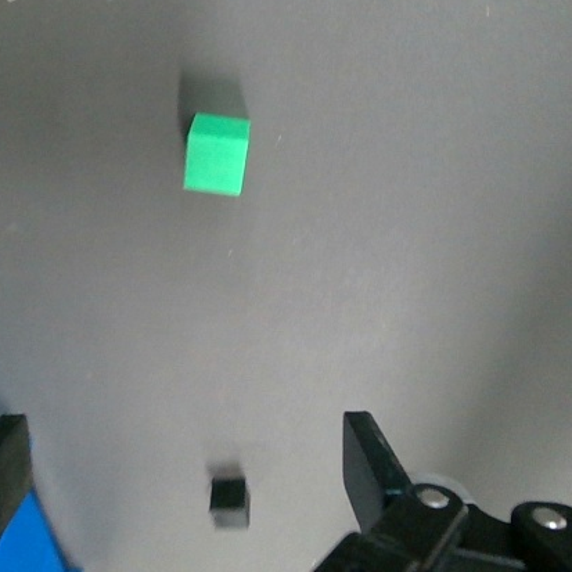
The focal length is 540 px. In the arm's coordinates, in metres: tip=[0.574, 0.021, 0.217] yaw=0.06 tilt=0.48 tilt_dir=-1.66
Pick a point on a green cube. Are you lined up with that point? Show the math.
Green cube: pixel (219, 139)
Going straight down, the gripper lands at: (226, 181)
Gap right in the picture ≈ -0.003 m
Gap up in the picture ≈ 0.026 m
Picture right, in the arm's axes = (cos(yaw), sin(yaw)) = (cos(0.06), sin(0.06)) = (0.998, 0.060)
Picture up, in the arm's axes = (-sin(yaw), cos(yaw)) = (-0.060, 0.998)
Move = gap right × picture right + gap up × picture up = -0.003 × (0.998, 0.060) + 0.026 × (-0.060, 0.998) = (-0.005, 0.026) m
New position = tip + move = (0.574, 0.021) + (-0.005, 0.026) = (0.569, 0.047) m
Distance to move = √((-0.005)² + 0.026²) = 0.026 m
Lined up (within 0.02 m)? 0.026 ≥ 0.02, so no
